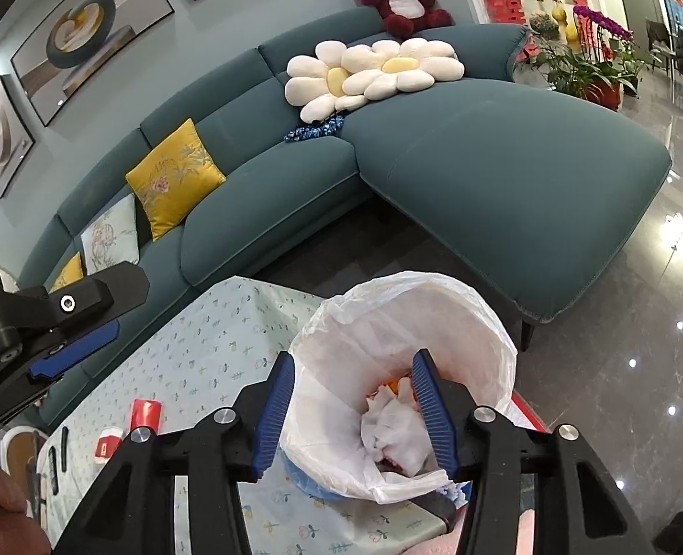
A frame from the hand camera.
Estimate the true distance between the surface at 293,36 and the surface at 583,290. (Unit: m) approximately 1.614 meters
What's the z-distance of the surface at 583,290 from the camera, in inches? approximately 15.1 inches
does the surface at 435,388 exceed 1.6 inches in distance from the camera yes
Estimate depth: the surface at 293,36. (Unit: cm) approximately 113.9 centimeters
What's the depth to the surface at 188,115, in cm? approximately 116.3 centimeters
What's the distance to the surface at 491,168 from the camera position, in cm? approximately 51.7 centimeters
